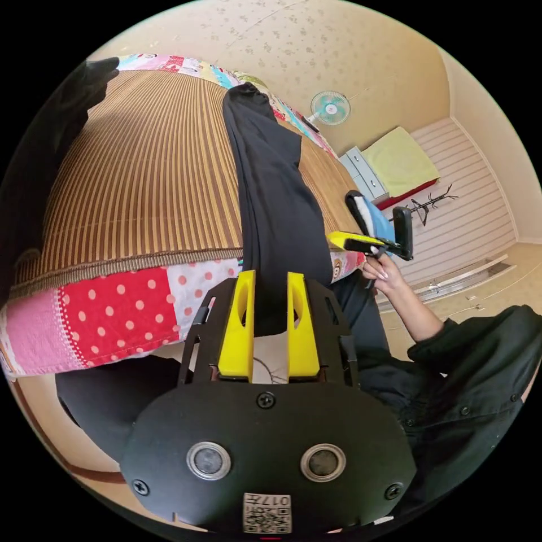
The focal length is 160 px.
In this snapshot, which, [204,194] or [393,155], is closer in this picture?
[204,194]

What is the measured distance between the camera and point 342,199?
84.6 cm

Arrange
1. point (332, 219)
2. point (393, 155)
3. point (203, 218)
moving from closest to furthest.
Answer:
point (203, 218), point (332, 219), point (393, 155)

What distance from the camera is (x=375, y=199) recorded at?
204.7 cm

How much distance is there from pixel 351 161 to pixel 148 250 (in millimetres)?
3065

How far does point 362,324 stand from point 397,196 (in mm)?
2573

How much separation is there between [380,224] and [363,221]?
0.447 ft

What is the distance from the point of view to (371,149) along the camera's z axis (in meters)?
1.893

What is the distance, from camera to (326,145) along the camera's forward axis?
126.3 centimetres

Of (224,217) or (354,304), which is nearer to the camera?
(224,217)

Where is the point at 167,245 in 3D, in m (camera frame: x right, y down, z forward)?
(-0.136, -0.040, 0.177)

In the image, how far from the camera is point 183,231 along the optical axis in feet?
0.647

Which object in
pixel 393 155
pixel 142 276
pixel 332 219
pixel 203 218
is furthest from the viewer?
pixel 393 155

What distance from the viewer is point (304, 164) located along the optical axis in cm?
63.9

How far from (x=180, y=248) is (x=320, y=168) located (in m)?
0.942

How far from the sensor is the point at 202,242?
8.31 inches

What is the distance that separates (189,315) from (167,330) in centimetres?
3.7

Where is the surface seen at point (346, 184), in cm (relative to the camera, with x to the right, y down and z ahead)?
(61.1, -76.5, 110.0)

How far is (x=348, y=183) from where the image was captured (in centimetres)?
115.7

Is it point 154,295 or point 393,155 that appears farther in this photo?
point 393,155

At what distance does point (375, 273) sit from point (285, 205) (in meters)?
0.298

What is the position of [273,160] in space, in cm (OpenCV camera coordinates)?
(0.1, -32.1, 37.1)

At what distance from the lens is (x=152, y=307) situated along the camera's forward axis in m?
0.159
